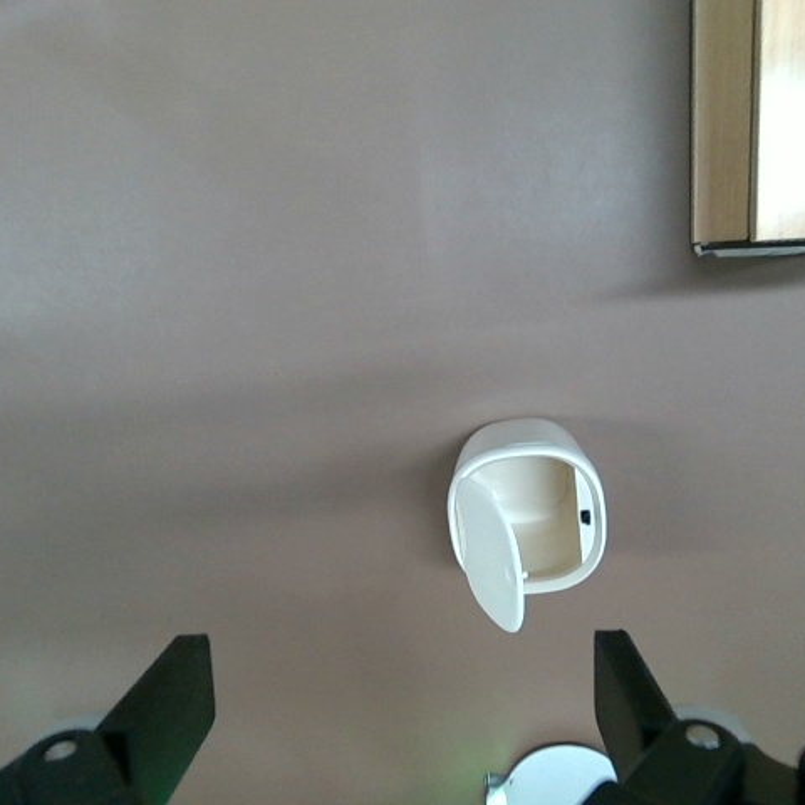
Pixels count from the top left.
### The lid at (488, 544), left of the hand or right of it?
Right

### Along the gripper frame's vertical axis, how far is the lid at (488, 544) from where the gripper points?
11.1 centimetres down

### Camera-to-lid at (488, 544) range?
53.6 centimetres

